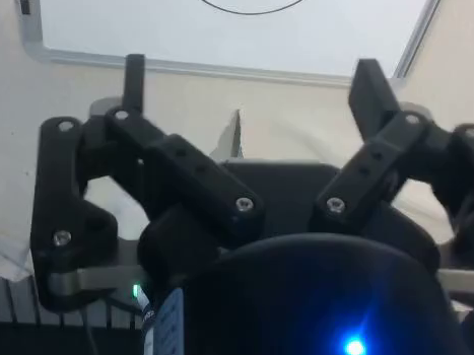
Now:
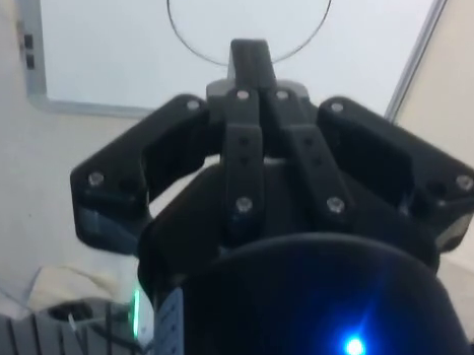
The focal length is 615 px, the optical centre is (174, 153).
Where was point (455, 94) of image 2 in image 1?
[471, 46]
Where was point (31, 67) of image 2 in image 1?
[27, 13]
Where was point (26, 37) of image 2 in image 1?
out of view
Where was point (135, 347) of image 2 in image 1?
[135, 310]
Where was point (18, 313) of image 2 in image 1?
[16, 275]
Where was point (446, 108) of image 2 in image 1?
[461, 61]
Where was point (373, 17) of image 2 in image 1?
out of view
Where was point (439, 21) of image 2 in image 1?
out of view
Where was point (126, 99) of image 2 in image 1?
[126, 50]
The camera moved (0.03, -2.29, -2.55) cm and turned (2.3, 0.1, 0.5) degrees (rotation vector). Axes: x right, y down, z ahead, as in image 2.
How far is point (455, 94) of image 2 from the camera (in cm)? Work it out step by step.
In image 1: (471, 46)
Lens distortion: small
Without the rotation = (471, 46) rotated by (-2.3, -0.1, -0.5) degrees = (467, 69)
Parallax in y = 69 − 94 = -25 px
Pixels from centre = 69 − 153 = -84 px
Depth = (focal length × move down − pixels from centre × move ahead) / parallax = (615 × (-2.29) − (-84) × (-2.55)) / (-25) = (-1408.35 − 214.2) / (-25) = -1622.55 / (-25) = 64.9 cm
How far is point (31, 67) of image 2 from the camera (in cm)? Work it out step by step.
In image 1: (27, 13)
Lens distortion: small
Without the rotation = (27, 13) rotated by (-2.3, -0.1, -0.5) degrees = (26, 40)
Parallax in y = 40 − 67 = -27 px
Pixels from centre = 40 − 153 = -113 px
Depth = (focal length × move down − pixels from centre × move ahead) / parallax = (615 × (-2.29) − (-113) × (-2.55)) / (-27) = (-1408.35 − 288.15) / (-27) = -1696.5 / (-27) = 62.8 cm
